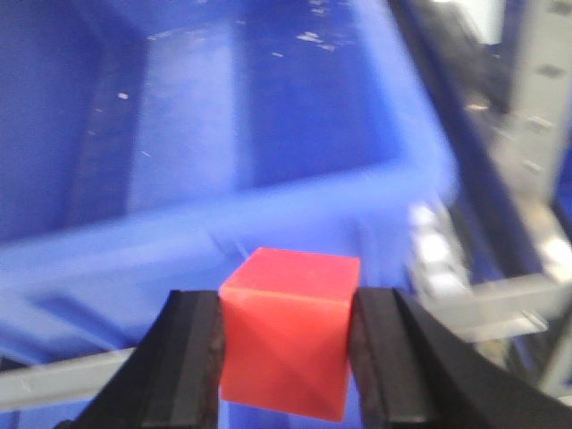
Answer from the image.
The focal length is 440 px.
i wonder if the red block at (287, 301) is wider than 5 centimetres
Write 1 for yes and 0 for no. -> 0
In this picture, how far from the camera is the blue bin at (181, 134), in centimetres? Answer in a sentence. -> The z-distance from the camera to the blue bin at (181, 134) is 49.4 centimetres.
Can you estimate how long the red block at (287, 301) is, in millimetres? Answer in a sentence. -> End to end, the red block at (287, 301) spans about 45 millimetres.
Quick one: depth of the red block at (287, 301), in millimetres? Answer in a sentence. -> The red block at (287, 301) lies at roughly 103 millimetres from the camera.
